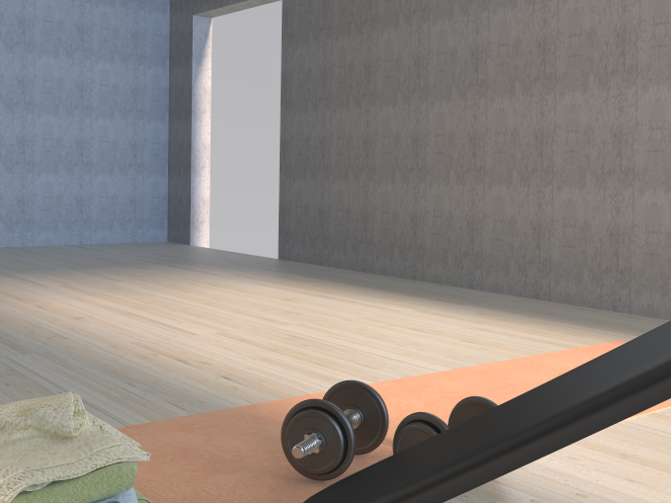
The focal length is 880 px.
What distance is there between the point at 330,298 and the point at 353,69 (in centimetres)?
199

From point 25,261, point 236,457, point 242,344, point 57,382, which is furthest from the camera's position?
point 25,261

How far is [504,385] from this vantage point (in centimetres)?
279

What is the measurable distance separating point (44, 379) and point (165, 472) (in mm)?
1010

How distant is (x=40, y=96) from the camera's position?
7490 millimetres

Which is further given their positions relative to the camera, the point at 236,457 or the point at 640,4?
the point at 640,4

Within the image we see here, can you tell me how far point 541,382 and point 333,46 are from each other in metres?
3.87

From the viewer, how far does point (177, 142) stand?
8.09 meters

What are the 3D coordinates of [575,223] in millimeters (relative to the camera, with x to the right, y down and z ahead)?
(1259, -145, 4550)

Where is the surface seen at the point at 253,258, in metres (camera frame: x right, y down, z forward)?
(-0.63, 0.05, 6.83)

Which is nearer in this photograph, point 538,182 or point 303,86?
point 538,182

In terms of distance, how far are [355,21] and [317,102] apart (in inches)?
26.8

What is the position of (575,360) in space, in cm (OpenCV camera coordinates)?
(88, 40, 319)

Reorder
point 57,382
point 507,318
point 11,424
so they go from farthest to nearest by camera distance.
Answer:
point 507,318 → point 57,382 → point 11,424

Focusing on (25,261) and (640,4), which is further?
(25,261)

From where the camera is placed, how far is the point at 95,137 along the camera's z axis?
25.6 ft

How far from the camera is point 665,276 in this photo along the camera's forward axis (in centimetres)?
414

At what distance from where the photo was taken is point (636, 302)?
14.0 feet

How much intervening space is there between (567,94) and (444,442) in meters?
3.59

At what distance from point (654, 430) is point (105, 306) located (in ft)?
9.16

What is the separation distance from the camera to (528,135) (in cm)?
478

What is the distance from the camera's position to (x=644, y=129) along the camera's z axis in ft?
13.8

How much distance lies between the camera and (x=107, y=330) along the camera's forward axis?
3671mm
